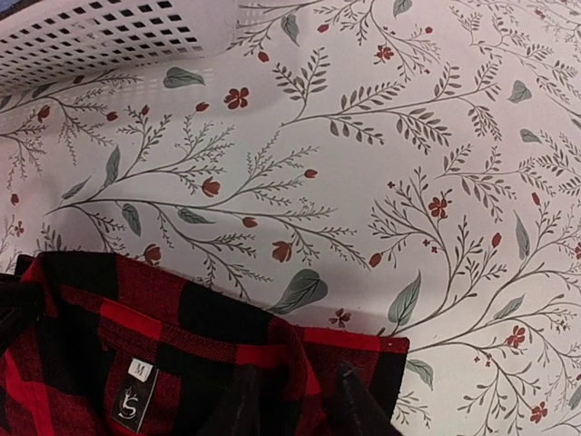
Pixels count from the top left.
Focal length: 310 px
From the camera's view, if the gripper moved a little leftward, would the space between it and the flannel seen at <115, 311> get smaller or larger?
smaller
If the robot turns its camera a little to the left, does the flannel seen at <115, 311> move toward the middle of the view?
yes
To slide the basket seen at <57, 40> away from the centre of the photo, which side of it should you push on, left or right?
right
